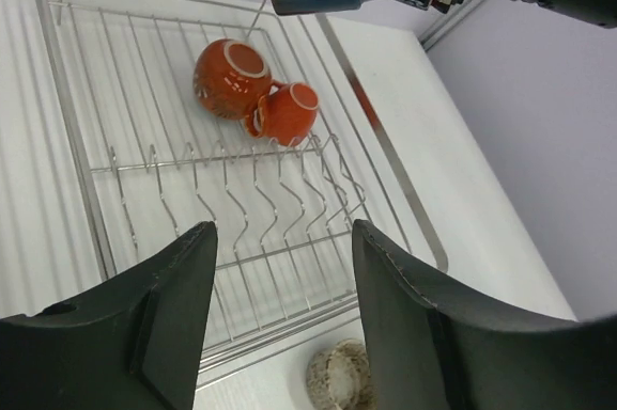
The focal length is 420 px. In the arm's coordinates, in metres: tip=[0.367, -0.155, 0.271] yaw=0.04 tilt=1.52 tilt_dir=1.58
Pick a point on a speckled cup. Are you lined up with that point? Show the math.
Speckled cup: at (337, 375)
Where the gripper would land if lowered straight down: (126, 364)
Error right in the picture ≈ 0.201 m
Error up in the picture ≈ 0.014 m, after correcting for the viewing angle (in raw pixels, the point is below the landing spot)
Picture right, in the arm's axes = (cos(yaw), sin(yaw)) = (cos(0.04), sin(0.04)) = (0.999, 0.040)
Picture up, in the arm's axes = (-sin(yaw), cos(yaw)) = (-0.040, 0.999)
Move = error right × picture right + error up × picture up = 0.201 × (0.999, 0.040) + 0.014 × (-0.040, 0.999) = (0.200, 0.022) m
Goal = tip + move = (0.367, -0.155) + (0.200, 0.022) = (0.567, -0.133) m
Length of the move = √(0.200² + 0.022²) = 0.201 m
Lined up (within 0.02 m)? 0.201 ≥ 0.02, so no
